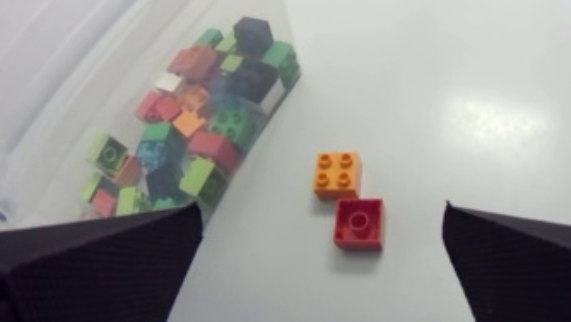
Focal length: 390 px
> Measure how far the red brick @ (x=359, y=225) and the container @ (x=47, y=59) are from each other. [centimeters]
Straight line: 30.5 centimeters.
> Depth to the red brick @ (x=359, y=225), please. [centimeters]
I'd estimate 26.7 centimeters.
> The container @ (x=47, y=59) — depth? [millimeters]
About 299 millimeters from the camera.
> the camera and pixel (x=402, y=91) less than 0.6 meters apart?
Yes
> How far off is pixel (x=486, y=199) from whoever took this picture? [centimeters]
Approximately 25.2 centimeters.
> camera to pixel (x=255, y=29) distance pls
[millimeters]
I'd estimate 293 millimeters.
